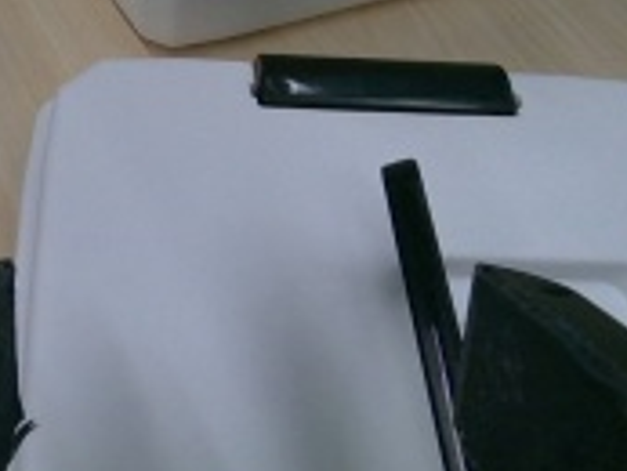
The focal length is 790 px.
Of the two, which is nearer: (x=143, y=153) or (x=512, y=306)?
(x=512, y=306)

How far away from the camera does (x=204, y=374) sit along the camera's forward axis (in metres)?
0.157

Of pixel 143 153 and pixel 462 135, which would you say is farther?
pixel 462 135

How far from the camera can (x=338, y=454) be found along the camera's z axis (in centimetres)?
15.5

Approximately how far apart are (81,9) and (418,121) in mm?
115

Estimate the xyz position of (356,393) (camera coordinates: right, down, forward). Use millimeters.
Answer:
(8, 32, 163)

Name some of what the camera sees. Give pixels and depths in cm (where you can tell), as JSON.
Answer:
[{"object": "thin black strip", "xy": [429, 295]}, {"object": "black clip", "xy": [382, 85], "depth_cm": 20.7}]

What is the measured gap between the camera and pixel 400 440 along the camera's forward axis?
0.161 m

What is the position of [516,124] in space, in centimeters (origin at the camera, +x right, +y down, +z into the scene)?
(5.0, -2.8, 21.4)

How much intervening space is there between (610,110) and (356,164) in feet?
0.241

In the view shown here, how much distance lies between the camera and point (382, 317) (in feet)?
0.572

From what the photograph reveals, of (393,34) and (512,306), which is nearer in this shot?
(512,306)

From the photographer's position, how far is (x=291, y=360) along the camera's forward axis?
163mm

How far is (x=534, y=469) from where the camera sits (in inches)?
3.50

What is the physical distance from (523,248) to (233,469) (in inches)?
3.42

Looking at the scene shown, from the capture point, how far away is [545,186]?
204 millimetres

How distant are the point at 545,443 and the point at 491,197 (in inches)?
4.61

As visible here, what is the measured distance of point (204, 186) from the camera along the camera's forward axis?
0.598 feet
